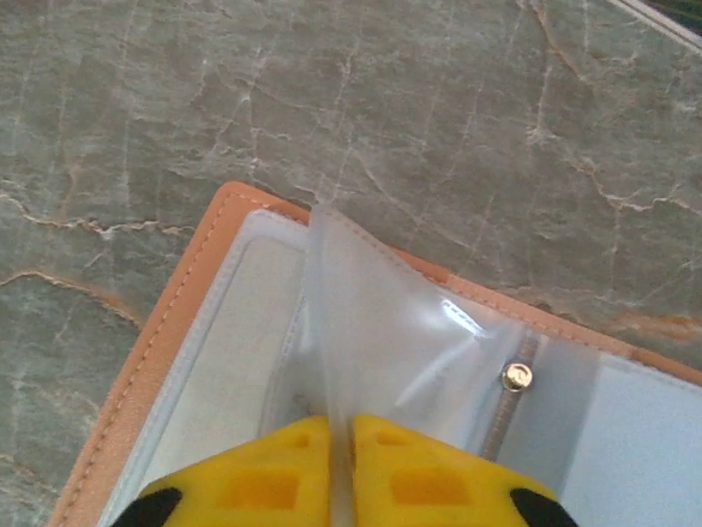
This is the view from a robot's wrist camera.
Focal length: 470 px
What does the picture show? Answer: A yellow gripper is pinching a clear plastic sleeve of an open tan holder on a grey, stone-patterned surface.
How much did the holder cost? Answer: I can't tell its price from the photo.
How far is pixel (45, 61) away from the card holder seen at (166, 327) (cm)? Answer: 7.6 centimeters.
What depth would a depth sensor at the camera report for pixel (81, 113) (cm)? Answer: 11.6 centimeters.
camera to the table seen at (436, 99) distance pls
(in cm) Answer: 11.9 centimeters.
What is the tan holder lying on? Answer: It is lying on a grey, stone-patterned surface with pale and rusty veins.
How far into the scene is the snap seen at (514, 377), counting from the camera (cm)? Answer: 10.6 centimeters.
